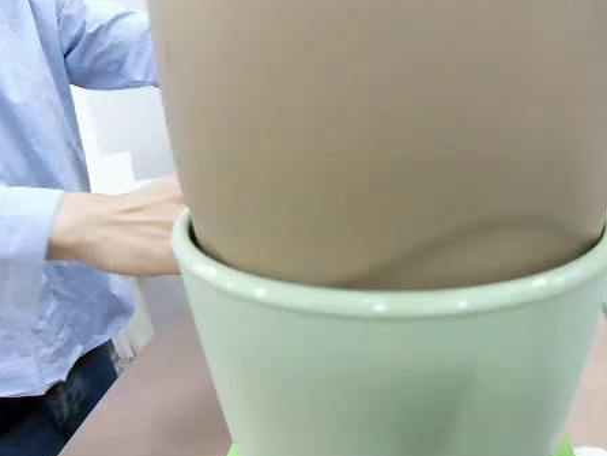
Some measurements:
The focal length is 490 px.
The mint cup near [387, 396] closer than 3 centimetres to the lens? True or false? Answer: false
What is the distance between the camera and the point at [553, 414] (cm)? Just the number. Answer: 6.9
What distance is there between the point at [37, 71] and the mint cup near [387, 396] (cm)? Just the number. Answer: 65.8
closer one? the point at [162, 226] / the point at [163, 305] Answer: point at [162, 226]
